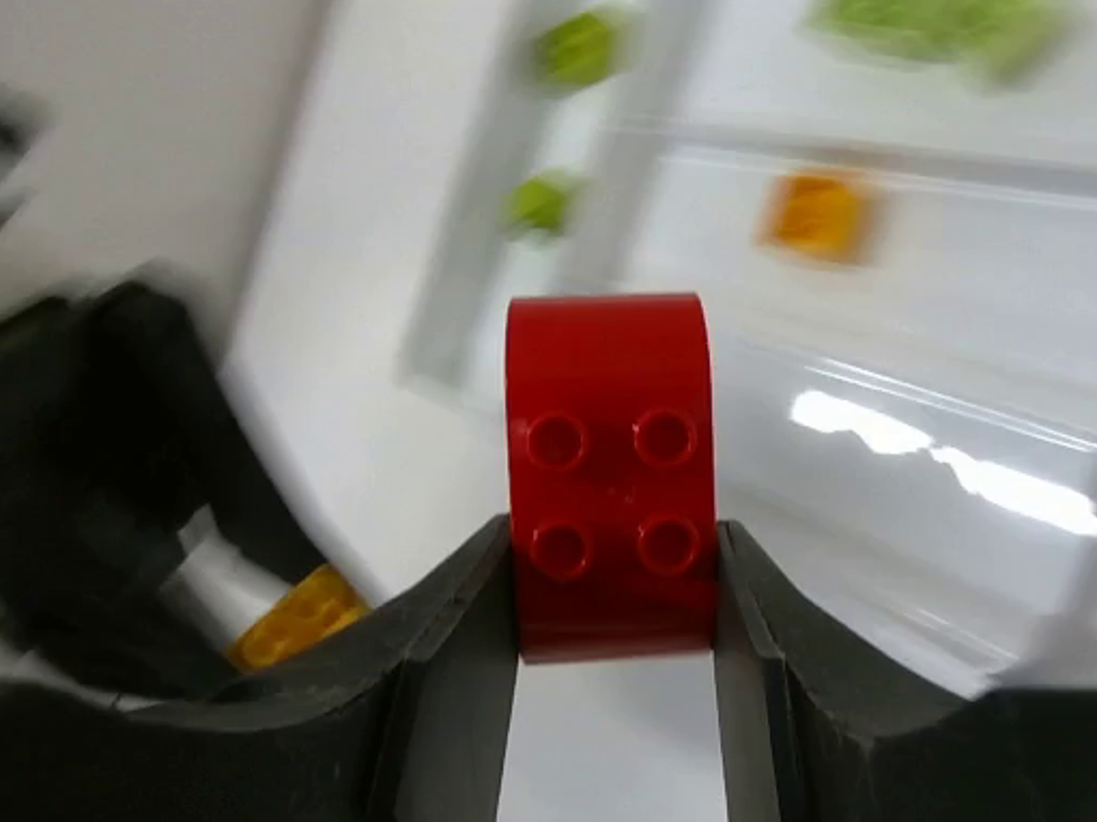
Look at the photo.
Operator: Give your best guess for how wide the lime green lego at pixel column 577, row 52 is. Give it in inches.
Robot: approx. 1.4 inches
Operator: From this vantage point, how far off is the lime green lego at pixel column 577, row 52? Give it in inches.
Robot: approx. 18.1 inches
